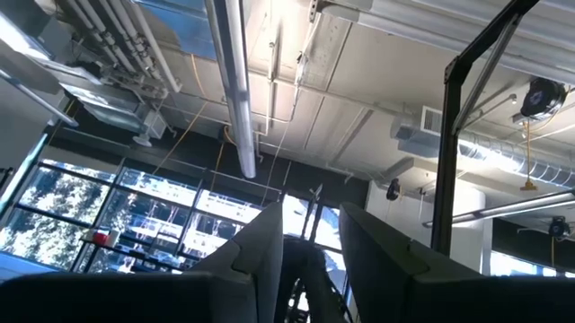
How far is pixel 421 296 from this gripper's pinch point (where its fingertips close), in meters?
0.06

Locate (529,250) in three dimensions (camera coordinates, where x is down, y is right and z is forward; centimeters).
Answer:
(117.1, 324.9, 389.2)

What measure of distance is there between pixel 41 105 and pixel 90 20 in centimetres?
181.8

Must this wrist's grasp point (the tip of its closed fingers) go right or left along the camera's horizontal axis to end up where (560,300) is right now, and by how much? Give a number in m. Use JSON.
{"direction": "right", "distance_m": 0.023}

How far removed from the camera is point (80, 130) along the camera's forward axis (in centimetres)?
394.7

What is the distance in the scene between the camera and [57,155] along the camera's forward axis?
3860mm

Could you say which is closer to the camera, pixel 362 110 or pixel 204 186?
pixel 362 110

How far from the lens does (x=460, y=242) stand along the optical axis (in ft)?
11.91

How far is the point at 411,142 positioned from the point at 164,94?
260.1 cm

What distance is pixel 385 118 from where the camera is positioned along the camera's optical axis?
288.4 centimetres

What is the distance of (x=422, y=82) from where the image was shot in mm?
2385

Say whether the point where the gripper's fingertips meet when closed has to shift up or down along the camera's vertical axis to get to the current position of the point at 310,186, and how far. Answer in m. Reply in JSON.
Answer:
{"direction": "down", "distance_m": 0.284}

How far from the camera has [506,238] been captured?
393.1 cm

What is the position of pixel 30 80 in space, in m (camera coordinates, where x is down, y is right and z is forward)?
(-0.856, -2.638, 2.925)

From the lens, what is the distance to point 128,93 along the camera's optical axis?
332.8cm

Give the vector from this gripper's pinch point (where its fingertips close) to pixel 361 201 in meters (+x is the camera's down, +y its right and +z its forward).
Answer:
(0.499, 0.995, 3.956)

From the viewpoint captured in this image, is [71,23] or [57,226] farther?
[57,226]

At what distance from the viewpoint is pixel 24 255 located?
347.7cm

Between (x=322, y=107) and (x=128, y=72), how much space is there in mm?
1957

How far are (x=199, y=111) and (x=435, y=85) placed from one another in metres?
2.58

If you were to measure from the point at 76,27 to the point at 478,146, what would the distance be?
11.618ft

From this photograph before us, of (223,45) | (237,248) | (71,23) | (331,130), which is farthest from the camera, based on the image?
(331,130)

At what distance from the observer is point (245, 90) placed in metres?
2.27

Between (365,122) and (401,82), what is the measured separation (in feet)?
2.10

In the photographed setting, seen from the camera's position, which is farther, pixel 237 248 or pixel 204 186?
pixel 204 186

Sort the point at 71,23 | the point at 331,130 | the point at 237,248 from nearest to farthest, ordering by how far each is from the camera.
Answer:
1. the point at 237,248
2. the point at 71,23
3. the point at 331,130

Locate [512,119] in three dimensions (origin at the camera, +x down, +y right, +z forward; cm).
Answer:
(-38.0, 189.4, 244.4)
